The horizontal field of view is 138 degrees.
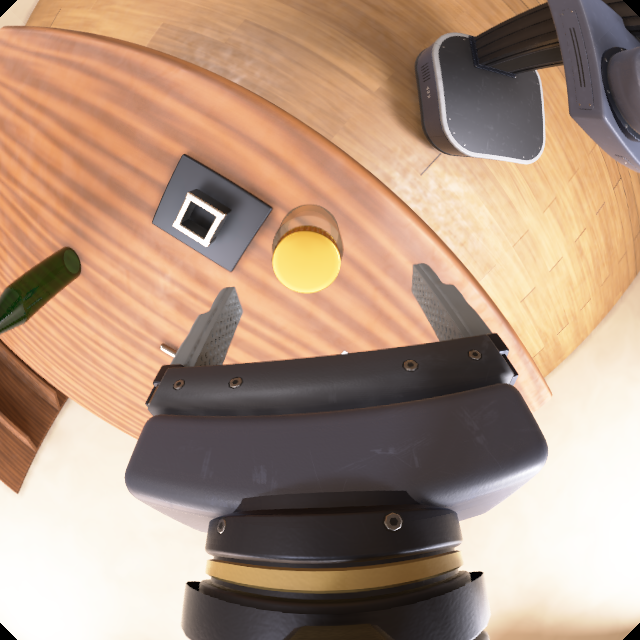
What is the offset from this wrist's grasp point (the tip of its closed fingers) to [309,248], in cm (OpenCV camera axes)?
(-1.1, -3.8, 4.7)

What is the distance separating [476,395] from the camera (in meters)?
0.057

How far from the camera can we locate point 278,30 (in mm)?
570

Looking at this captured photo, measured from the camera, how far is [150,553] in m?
1.041

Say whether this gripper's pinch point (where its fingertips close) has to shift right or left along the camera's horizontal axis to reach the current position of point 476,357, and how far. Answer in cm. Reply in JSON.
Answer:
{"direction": "right", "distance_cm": 4.3}

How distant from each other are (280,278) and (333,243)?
2.15 inches

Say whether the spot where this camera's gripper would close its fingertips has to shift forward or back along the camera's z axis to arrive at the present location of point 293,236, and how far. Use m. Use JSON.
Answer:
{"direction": "forward", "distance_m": 0.041}

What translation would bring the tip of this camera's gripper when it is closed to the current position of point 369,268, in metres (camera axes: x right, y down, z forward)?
(0.060, -0.045, 0.165)

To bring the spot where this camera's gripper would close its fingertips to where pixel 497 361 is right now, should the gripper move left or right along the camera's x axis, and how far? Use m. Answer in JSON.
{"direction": "right", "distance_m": 0.049}

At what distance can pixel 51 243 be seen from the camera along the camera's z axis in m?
0.275

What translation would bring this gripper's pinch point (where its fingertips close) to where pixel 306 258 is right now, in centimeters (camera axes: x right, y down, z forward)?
(-1.4, -3.1, 5.2)

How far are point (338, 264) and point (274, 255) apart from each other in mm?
54

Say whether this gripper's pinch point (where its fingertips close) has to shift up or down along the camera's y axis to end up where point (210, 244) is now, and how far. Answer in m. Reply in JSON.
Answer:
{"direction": "up", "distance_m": 0.067}

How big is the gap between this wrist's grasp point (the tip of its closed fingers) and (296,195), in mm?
166

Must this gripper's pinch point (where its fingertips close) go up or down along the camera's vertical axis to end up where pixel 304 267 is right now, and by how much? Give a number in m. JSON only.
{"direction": "up", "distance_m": 0.024}

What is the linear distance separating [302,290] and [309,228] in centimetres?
5.5

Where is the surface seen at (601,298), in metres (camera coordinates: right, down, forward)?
(2.242, -0.171, 1.250)

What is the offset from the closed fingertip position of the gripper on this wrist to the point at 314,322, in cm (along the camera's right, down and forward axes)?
(-1.0, 2.3, 21.2)

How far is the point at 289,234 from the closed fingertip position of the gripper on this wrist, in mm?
69

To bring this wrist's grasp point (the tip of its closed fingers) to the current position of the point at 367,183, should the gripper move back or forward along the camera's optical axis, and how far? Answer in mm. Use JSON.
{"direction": "forward", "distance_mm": 104}
